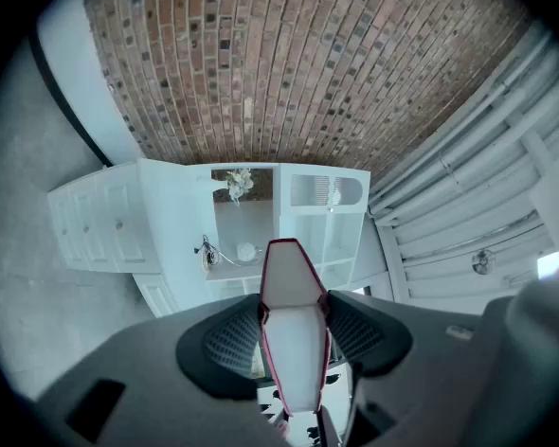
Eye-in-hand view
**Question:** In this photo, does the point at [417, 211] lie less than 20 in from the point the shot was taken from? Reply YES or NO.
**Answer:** NO

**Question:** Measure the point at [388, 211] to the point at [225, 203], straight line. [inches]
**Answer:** 76.2 in

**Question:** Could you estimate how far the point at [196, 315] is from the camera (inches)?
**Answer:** 2.8 in

